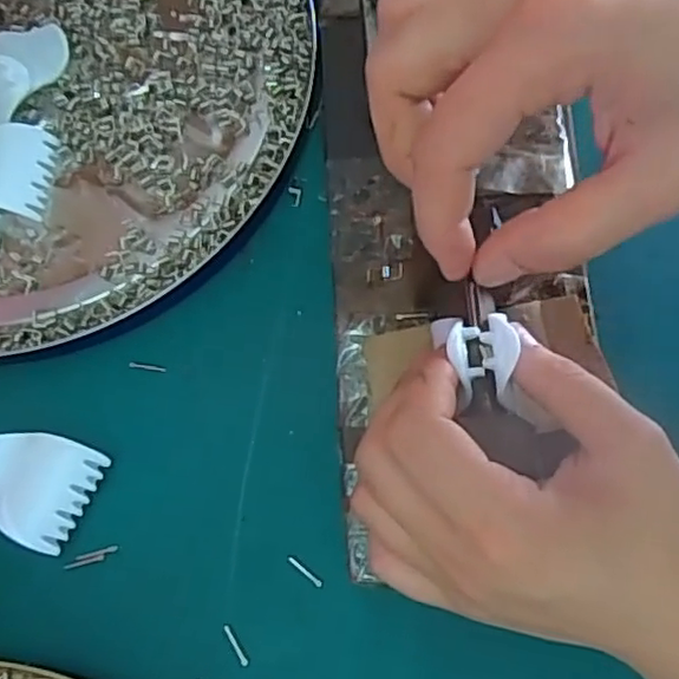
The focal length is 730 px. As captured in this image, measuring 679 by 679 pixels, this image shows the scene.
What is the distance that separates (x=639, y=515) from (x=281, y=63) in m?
0.236

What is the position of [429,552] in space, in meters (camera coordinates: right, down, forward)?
(0.027, 0.064, 0.216)

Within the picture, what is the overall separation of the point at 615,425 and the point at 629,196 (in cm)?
7.2

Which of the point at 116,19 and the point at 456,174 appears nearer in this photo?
the point at 456,174

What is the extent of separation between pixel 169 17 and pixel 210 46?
2.8cm

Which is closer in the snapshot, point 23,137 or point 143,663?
point 143,663

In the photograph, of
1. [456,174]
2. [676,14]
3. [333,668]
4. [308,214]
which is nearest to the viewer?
[676,14]

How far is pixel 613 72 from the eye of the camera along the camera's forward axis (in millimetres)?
165

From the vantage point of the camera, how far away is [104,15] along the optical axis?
0.341 metres

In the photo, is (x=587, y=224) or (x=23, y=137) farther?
(x=23, y=137)

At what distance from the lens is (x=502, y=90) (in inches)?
6.78

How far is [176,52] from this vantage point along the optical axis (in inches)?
13.09

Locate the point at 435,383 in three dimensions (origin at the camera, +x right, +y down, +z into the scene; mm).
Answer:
(29, 13, 218)

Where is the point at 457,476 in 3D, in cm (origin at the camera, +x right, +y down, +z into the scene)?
(3.4, 3.9, 20.4)

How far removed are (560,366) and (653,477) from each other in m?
0.043

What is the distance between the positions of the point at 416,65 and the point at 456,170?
33mm

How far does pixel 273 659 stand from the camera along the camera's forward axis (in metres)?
0.262

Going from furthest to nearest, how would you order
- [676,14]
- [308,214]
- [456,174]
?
[308,214] → [456,174] → [676,14]

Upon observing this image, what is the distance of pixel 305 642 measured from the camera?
26.2 cm

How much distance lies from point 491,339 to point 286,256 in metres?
0.110

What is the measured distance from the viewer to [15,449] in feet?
0.917

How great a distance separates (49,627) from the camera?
0.888 feet

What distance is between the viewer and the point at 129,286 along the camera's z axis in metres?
0.303
